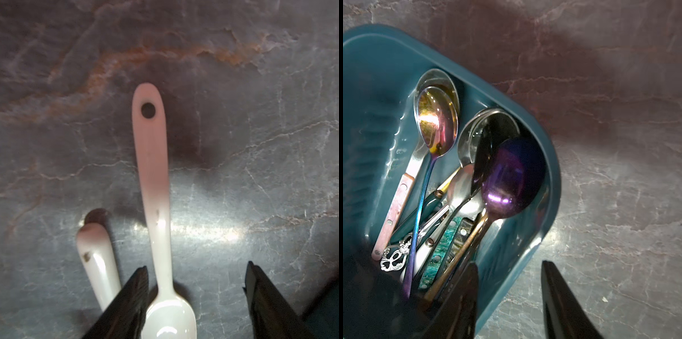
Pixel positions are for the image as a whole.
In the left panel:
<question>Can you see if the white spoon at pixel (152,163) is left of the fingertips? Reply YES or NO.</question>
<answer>YES</answer>
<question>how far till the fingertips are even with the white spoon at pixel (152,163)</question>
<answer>Something like 1.9 cm.</answer>
